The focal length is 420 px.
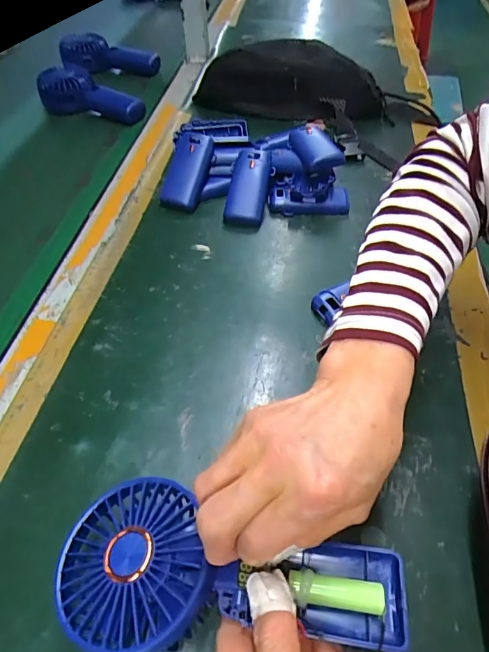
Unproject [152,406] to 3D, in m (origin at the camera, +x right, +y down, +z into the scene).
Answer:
(-0.073, 0.064, 0.338)

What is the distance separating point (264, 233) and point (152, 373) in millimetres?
214

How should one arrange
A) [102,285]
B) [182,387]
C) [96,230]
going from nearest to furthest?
[182,387], [102,285], [96,230]

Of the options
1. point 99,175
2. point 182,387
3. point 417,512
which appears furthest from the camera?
point 99,175

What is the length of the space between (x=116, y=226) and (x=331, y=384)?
1.134ft

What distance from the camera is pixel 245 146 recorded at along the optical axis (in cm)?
53.7

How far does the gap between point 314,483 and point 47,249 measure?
0.64 m

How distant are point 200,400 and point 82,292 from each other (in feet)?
0.56

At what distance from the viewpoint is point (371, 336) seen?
0.24 metres

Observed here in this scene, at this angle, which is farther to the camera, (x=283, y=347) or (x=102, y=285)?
(x=102, y=285)

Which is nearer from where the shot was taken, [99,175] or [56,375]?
[56,375]

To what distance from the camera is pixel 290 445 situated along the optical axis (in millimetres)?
194

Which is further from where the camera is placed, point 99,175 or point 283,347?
point 99,175

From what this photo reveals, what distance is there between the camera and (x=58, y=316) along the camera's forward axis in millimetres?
397

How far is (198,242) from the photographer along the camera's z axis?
0.47 metres

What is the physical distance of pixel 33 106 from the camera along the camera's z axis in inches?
28.35

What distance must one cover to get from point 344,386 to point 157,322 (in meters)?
0.22

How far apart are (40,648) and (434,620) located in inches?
8.95

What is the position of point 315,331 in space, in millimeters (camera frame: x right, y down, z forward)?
(66, 5, 391)

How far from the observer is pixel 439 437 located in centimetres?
31.8

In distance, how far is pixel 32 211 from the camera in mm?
662

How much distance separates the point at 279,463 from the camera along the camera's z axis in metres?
0.19

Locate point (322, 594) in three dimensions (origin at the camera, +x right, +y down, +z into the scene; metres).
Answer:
(0.040, 0.137, 0.217)
